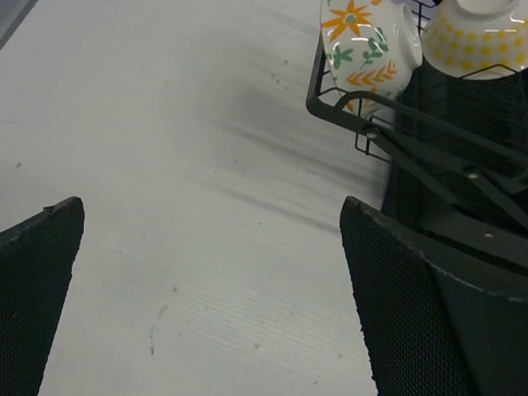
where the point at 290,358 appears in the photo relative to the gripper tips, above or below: below
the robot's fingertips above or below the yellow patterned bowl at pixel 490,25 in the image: below
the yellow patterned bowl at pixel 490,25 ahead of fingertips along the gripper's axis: 0.276 m
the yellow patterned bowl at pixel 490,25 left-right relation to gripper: right
